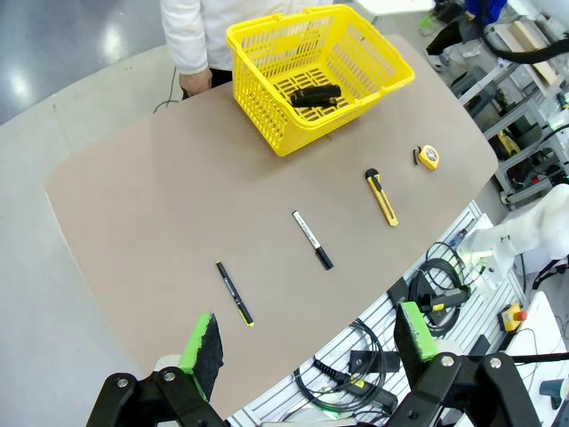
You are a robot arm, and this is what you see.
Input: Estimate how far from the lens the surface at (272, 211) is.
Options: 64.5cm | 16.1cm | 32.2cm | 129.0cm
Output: 64.5cm
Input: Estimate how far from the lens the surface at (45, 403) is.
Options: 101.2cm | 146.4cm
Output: 101.2cm
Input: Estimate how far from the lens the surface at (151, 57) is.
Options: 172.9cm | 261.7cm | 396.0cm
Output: 172.9cm
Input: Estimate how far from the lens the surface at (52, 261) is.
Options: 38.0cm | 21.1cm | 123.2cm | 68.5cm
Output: 123.2cm
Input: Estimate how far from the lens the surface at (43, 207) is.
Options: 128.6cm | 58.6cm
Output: 128.6cm
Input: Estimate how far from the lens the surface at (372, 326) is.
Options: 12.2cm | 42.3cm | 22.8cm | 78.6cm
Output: 78.6cm
